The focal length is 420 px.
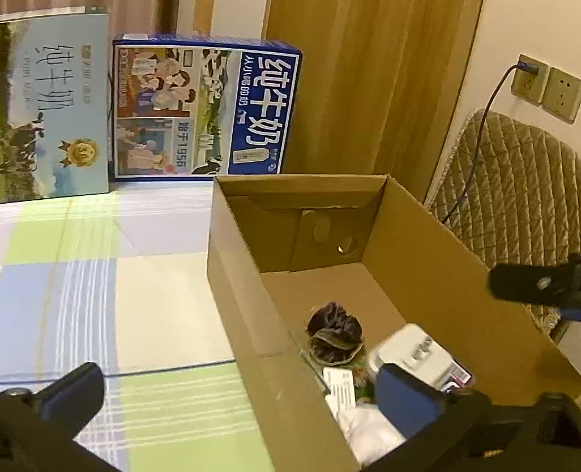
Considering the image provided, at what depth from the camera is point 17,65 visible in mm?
424

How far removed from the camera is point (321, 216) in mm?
483

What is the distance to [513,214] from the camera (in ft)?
2.443

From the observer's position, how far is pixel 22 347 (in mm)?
337

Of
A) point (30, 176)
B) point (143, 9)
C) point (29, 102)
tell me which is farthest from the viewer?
point (143, 9)

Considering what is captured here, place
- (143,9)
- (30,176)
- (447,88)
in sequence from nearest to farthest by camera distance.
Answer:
(30,176) < (447,88) < (143,9)

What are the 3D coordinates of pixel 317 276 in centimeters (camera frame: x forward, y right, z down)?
(51.7, 3.3, 4.9)

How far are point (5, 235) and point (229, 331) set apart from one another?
332 millimetres

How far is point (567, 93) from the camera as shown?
0.653 meters

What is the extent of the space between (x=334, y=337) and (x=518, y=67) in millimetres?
687

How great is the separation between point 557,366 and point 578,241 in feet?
1.455

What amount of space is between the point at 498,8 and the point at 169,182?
0.792 meters

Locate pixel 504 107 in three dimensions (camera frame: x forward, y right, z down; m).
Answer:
(0.803, 0.468, -0.279)

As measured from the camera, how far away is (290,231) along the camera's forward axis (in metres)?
0.478

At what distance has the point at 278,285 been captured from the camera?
19.27 inches

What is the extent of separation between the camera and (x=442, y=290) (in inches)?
16.46

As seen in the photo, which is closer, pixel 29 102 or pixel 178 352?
pixel 178 352

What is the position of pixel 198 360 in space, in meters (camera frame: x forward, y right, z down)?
(0.379, -0.085, 0.117)

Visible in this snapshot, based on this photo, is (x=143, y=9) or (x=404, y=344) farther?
(x=143, y=9)

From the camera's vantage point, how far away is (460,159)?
0.857 meters

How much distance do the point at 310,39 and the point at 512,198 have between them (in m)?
0.482

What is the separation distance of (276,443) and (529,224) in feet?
2.134
